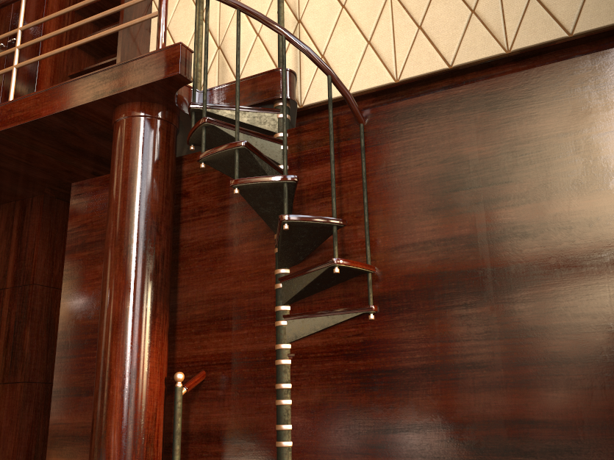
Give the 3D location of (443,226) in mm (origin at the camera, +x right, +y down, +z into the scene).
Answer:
(556, -14, 2647)

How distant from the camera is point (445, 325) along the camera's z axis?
8.37 feet

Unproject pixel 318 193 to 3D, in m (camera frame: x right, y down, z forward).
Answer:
(0.05, -0.17, 2.97)

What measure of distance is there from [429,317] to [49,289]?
9.08 feet

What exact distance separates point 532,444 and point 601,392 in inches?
11.9

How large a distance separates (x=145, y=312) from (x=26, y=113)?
1298 millimetres

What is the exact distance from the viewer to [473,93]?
272cm

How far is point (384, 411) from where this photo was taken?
8.49 ft

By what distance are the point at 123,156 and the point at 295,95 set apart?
0.87 meters

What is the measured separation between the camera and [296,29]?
3991 millimetres

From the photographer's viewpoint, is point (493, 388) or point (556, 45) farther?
point (556, 45)

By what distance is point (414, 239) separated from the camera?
2695mm

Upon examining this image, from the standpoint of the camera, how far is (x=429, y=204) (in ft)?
8.85

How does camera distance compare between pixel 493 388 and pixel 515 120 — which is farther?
pixel 515 120

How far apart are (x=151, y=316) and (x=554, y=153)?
71.6 inches

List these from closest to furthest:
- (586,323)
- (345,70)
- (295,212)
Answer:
(586,323)
(295,212)
(345,70)

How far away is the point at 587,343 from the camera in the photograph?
2294 millimetres

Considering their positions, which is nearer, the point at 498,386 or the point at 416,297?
the point at 498,386

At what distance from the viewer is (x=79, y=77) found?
321 cm

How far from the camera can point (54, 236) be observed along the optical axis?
4.40 m

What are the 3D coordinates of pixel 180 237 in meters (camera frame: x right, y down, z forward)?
(-0.64, 0.04, 3.30)

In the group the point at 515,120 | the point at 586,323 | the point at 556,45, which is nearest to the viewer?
the point at 586,323

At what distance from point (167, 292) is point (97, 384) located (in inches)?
19.4
